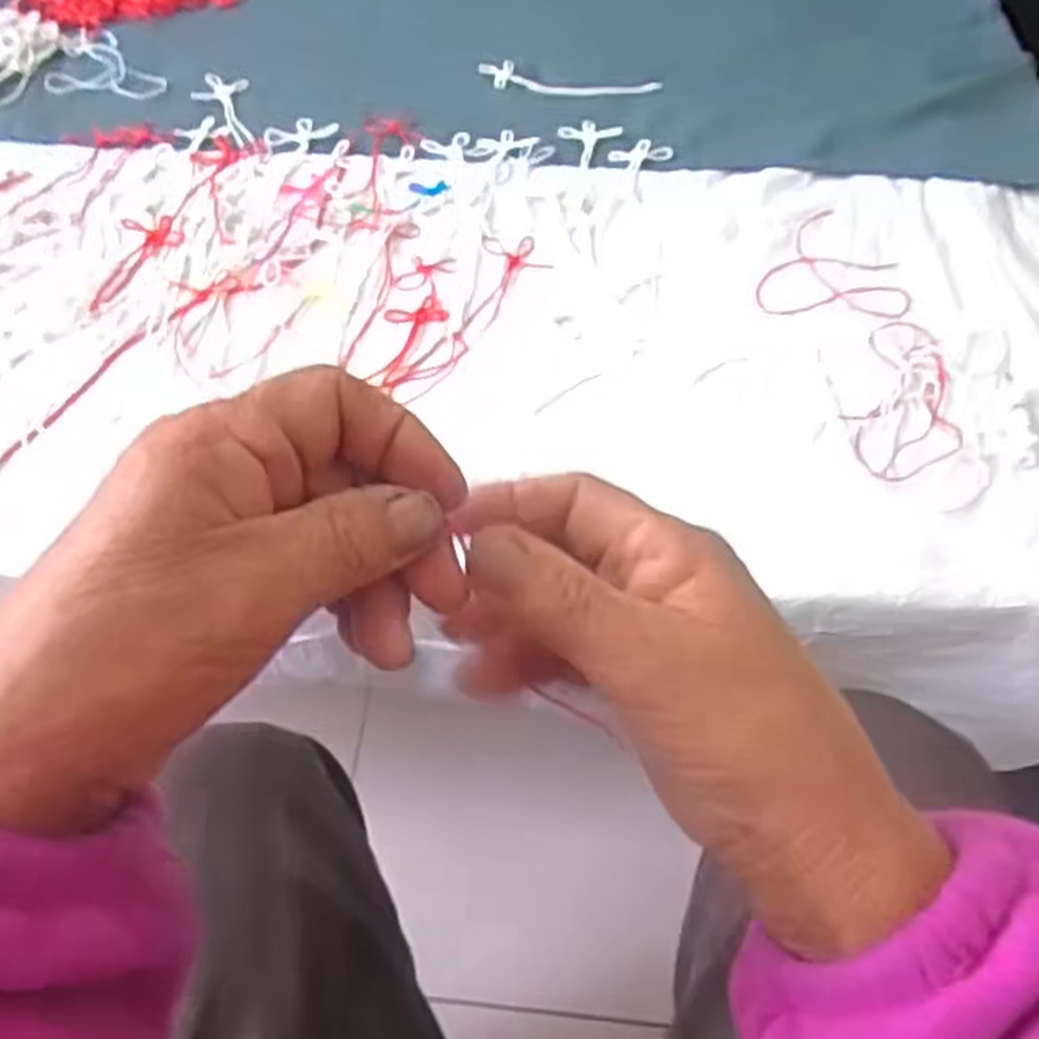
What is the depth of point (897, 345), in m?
0.679
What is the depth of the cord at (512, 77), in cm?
87.6
